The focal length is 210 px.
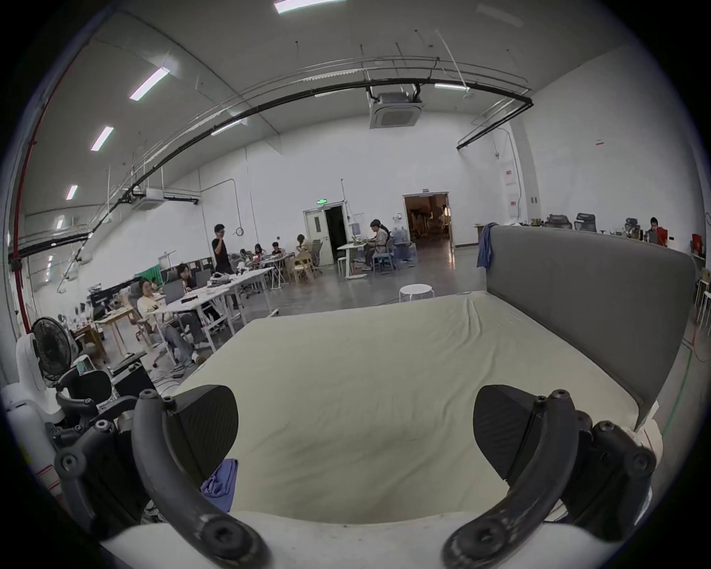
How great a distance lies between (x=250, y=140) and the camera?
238.74 inches

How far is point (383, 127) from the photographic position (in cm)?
371.7

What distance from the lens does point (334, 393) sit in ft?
2.46

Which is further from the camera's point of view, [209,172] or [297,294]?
[209,172]

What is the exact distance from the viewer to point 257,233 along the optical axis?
721.8 cm

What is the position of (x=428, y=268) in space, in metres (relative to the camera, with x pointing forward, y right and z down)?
(4.917, 1.771, -0.407)

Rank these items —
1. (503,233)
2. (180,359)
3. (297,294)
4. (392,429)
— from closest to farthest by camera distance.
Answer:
(392,429), (503,233), (180,359), (297,294)

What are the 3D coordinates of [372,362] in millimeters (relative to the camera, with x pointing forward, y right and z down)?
(911, 77, 354)

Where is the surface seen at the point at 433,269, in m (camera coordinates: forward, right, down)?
(4.682, 1.806, -0.355)

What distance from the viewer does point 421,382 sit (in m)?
0.72

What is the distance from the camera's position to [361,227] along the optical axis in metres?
7.04

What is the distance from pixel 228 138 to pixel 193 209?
3.63m

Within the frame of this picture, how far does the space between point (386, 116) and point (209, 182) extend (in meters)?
7.63

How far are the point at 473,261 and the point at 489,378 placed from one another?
5065 mm

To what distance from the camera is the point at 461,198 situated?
6.58m

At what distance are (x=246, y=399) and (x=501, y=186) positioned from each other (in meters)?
9.26

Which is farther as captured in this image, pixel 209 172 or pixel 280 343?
pixel 209 172

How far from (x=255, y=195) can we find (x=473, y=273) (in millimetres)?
7497

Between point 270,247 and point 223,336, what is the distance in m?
5.29

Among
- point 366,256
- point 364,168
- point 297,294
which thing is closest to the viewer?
point 297,294

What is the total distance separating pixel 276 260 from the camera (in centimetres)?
497.4

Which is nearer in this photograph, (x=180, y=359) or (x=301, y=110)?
(x=180, y=359)

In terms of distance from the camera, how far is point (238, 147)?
6.24 metres
